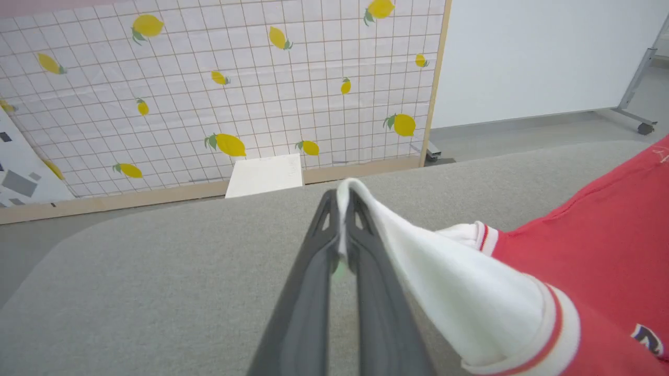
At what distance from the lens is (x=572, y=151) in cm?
43.2

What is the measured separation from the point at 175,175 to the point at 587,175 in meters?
1.025

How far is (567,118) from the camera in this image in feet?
3.986

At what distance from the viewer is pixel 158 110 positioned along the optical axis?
708 mm

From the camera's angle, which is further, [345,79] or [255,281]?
[345,79]

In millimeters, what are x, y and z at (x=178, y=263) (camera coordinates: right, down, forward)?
(-173, 95, 280)

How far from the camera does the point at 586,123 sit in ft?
3.934

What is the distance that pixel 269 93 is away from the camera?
0.737m

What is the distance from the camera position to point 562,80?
107.2 cm

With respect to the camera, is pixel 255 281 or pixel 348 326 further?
pixel 255 281

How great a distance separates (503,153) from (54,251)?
131.6 cm

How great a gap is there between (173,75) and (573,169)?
885 mm

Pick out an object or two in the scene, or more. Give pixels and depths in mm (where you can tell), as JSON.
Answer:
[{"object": "lemon-print grid panel", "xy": [219, 88], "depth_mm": 703}, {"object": "white sleeve", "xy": [445, 282]}, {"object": "white board", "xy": [543, 53], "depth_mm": 984}, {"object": "white box", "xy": [265, 175], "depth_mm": 786}]

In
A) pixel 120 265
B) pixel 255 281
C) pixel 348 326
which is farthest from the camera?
pixel 120 265

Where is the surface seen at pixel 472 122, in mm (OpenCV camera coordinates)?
(623, -250, 1126)

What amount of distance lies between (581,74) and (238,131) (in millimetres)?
1454

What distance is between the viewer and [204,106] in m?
0.725

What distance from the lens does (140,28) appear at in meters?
0.589
